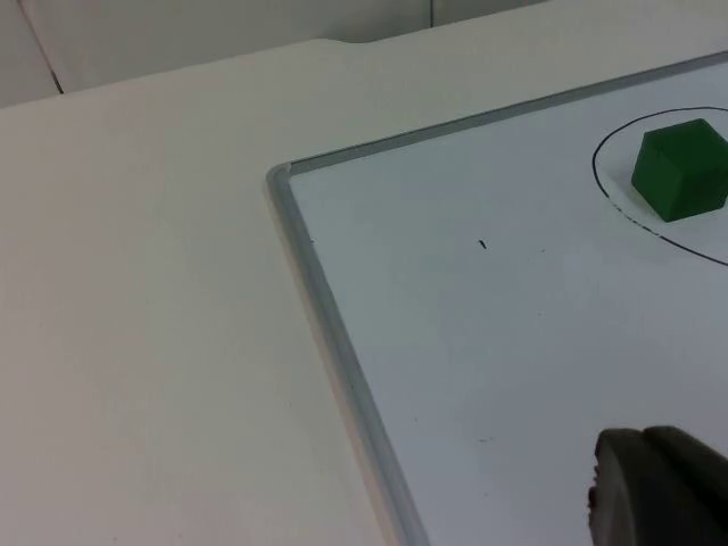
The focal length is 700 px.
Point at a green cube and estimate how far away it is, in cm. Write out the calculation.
Location: (680, 171)
Opposite edges: (670, 126), (693, 214)
Size in pixels = √((693 - 670)² + (214 - 126)²) = 91 px
Actual size ≈ 6.8 cm
Distance = focal length · actual size / size in pixels = 700 · 6.8 / 91 = 52.3 cm
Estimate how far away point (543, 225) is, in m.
0.533
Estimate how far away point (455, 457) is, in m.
0.410
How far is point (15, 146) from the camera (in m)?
0.641
